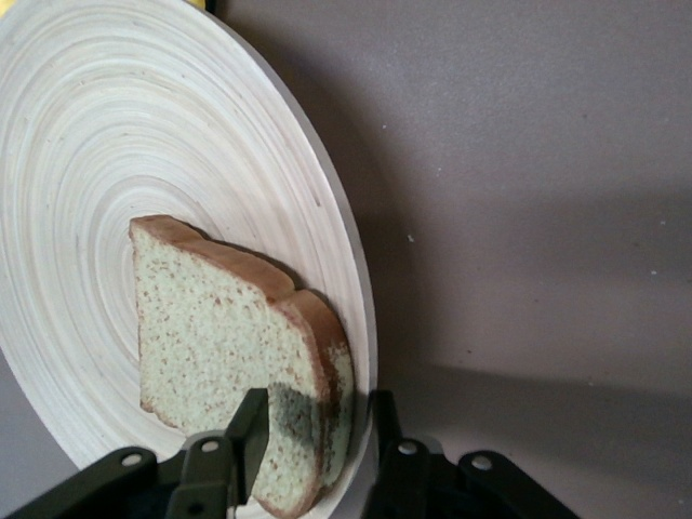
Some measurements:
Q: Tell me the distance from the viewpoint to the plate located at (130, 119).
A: Roughly 0.219 metres
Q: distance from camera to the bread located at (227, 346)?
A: Roughly 0.176 metres
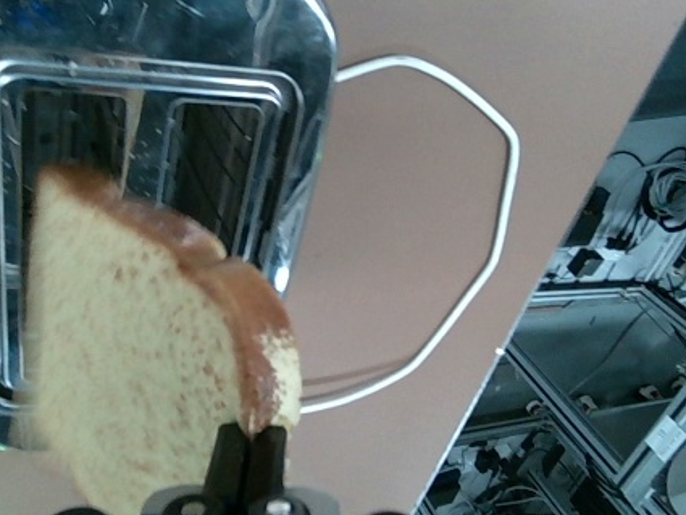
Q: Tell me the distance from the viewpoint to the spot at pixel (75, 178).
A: Roughly 0.222 metres
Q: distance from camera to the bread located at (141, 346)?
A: Roughly 0.182 metres
